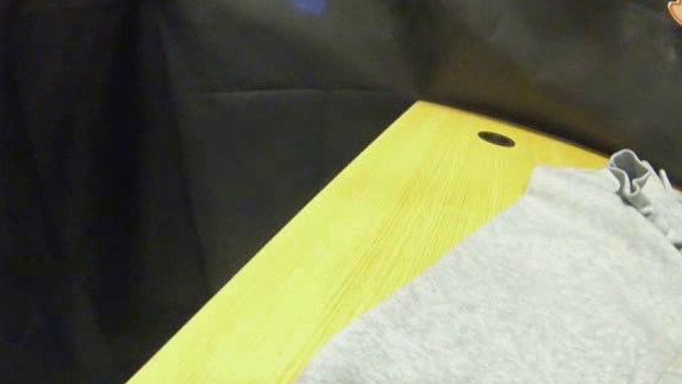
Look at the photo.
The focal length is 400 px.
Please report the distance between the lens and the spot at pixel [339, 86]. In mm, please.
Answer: 610 mm.
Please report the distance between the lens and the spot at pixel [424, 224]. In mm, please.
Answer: 301 mm.
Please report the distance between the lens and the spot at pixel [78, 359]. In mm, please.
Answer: 395 mm.
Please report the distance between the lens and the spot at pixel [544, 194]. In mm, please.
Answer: 355 mm.
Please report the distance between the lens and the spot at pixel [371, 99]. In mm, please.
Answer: 624 mm.
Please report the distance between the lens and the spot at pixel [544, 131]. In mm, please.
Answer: 588 mm.
